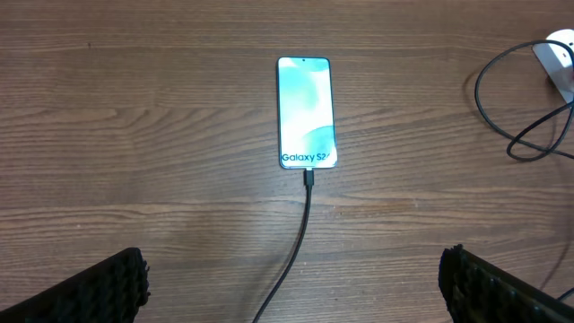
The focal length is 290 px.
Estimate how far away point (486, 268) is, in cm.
7.4
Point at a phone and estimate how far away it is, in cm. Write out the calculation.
Position in the image: (308, 142)
Edges: (305, 58), (308, 167)
Apparent size = sqrt((308 - 305)^2 + (167 - 58)^2) = 109 px
Physical size: about 15.6 cm
Distance from the camera = focal length * physical size / apparent size = 290 * 15.6 / 109 = 41.5 cm
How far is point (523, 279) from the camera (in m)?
0.393
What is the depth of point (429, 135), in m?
0.420
